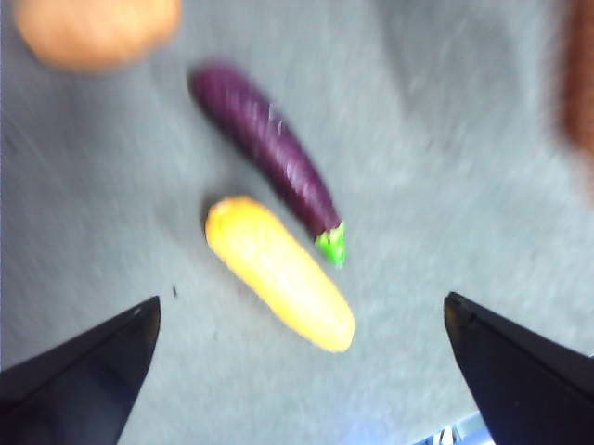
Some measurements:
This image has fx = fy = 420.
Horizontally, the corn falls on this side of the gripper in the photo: left
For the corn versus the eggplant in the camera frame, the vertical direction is down.
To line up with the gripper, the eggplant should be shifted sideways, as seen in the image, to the right.
